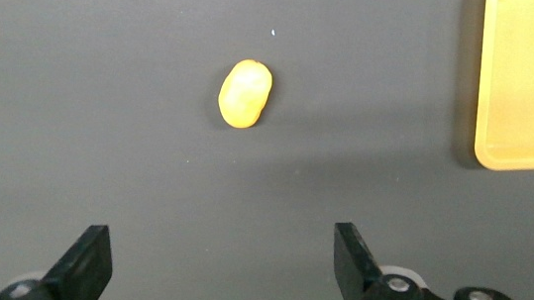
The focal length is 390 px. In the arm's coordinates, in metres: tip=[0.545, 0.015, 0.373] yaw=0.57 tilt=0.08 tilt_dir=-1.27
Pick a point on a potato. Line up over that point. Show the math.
Potato: pixel (246, 89)
Spot straight below the gripper: (245, 109)
Error right in the picture ≈ 0.001 m
Error up in the picture ≈ 0.026 m
Picture right, in the arm's axes = (cos(yaw), sin(yaw)) = (cos(0.57), sin(0.57)) = (0.842, 0.540)
Picture up, in the arm's axes = (-sin(yaw), cos(yaw)) = (-0.540, 0.842)
Move = error right · picture right + error up · picture up = 0.001 · (0.842, 0.540) + 0.026 · (-0.540, 0.842) = (-0.013, 0.022) m
New position = tip + move = (0.545, 0.015) + (-0.013, 0.022) = (0.532, 0.037) m
Length of the move = √((-0.013)² + 0.022²) = 0.026 m
Lined up before the move (within 0.02 m)? 0.026 ≥ 0.02, so no
